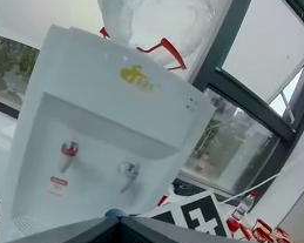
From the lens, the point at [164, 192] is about 335 millimeters away.
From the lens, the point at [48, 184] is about 294 millimeters away.
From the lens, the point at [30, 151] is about 245 millimeters away.
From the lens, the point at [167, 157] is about 314 millimeters away.
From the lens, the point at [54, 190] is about 301 millimeters away.
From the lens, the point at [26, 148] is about 237 millimeters away.
